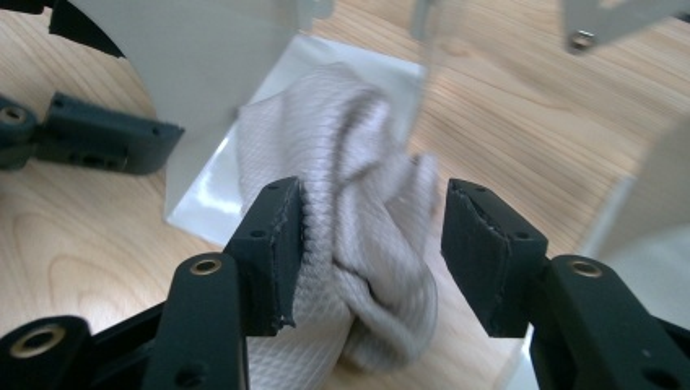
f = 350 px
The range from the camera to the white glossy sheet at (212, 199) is 160 millimetres.
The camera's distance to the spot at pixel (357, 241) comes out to 99 millimetres.
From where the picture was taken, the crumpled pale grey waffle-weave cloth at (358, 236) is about 99 millimetres away.
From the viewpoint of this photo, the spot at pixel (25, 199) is 157 millimetres away.
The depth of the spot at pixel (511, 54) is 213 millimetres.
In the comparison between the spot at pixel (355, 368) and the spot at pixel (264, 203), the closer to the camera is the spot at pixel (264, 203).
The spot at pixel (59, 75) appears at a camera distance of 193 millimetres.
